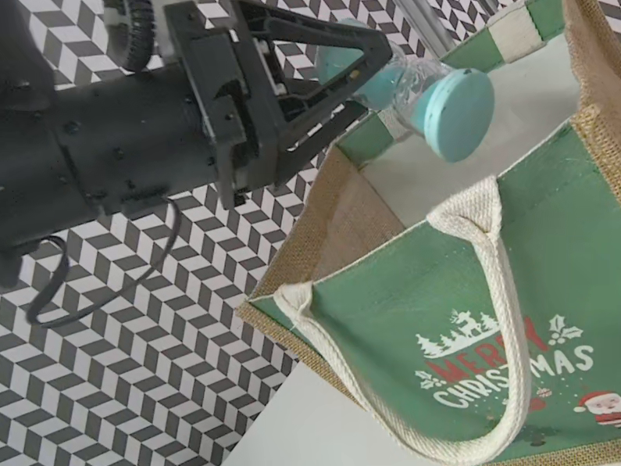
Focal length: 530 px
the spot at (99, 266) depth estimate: 71 cm
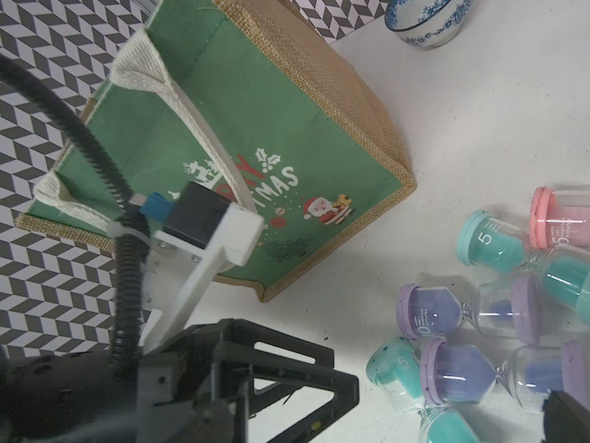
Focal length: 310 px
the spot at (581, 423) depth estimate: 6 cm
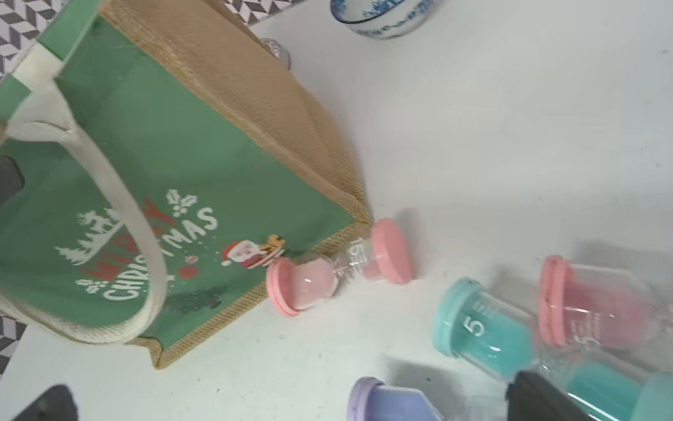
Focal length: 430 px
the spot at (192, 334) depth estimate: 40 cm
